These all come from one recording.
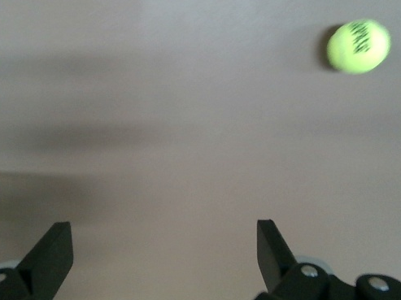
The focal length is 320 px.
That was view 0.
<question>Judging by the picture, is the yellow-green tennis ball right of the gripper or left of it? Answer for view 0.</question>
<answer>right</answer>
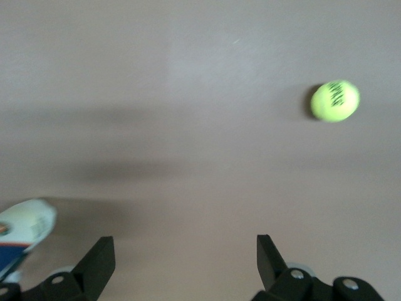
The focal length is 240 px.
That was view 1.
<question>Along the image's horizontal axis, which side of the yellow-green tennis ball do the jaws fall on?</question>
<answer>left</answer>
